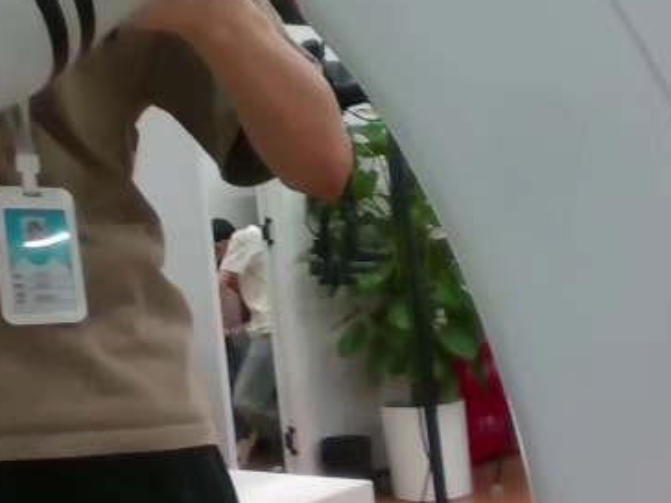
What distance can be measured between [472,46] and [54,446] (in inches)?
25.12

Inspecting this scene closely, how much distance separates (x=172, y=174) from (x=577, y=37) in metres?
3.041

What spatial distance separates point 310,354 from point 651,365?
4.045 m

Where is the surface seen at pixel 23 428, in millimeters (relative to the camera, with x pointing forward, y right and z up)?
(836, -235, -134)

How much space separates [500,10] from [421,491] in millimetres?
3908

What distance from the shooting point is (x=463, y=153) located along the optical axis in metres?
0.299

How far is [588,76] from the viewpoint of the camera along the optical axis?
0.262 metres

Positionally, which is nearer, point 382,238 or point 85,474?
point 85,474

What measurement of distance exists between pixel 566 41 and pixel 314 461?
13.435 ft

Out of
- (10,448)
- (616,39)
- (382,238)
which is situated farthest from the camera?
(382,238)

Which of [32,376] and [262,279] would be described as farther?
[262,279]

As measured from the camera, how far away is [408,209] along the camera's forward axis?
137.29 inches

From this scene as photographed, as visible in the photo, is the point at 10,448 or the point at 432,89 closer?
the point at 432,89

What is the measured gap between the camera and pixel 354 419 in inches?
171.30

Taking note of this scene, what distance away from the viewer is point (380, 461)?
4.380m

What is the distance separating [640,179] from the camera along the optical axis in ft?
0.844

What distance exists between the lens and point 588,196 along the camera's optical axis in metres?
0.269

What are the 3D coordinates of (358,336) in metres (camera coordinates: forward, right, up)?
(4.345, 0.087, -0.325)

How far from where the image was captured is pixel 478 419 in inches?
170.22

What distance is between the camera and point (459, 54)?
0.291 metres

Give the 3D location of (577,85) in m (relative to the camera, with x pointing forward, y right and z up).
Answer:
(0.265, 0.055, 0.038)

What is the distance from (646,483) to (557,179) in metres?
0.073

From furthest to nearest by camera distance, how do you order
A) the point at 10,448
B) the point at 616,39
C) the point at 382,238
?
the point at 382,238
the point at 10,448
the point at 616,39
